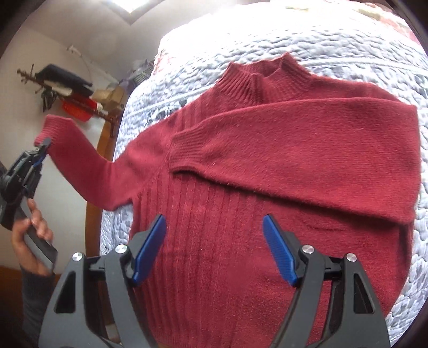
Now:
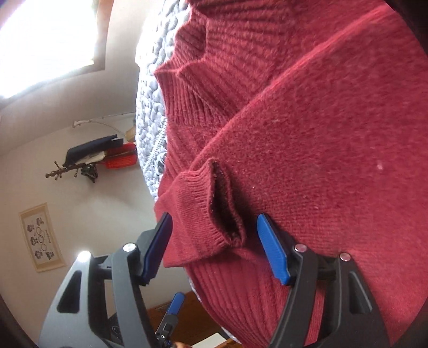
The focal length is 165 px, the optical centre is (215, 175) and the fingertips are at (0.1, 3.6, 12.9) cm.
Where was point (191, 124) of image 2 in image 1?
[232, 97]
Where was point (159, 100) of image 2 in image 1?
[208, 75]
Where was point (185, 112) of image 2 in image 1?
[233, 90]
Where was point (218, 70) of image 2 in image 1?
[269, 86]
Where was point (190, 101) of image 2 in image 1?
[242, 87]
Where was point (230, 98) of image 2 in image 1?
[267, 97]
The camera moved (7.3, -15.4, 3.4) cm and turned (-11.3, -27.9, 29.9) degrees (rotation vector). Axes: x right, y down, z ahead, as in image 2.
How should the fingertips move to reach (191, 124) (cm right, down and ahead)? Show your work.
Match in image 1: (232, 97)
Lens distortion: too large to triangulate
Estimated depth: about 17.2 cm
Right of the camera: about -2.6 cm
Down from the camera: about -5.6 cm
From the fingertips = (right, down, depth) - fingertips = (-2.6, -5.6, 17.2) - (0.1, 3.6, 12.9) = (-2.7, -9.2, 4.3) cm
Would the fingertips close on that exact spot? no
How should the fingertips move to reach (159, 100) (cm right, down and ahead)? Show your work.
Match in image 1: (208, 75)
Lens distortion: too large to triangulate
Estimated depth: about 22.7 cm
Right of the camera: about -8.7 cm
Down from the camera: about -11.6 cm
From the fingertips = (right, down, depth) - fingertips = (-8.7, -11.6, 22.7) - (0.1, 3.6, 12.9) = (-8.8, -15.2, 9.8) cm
Would the fingertips close on that exact spot? no
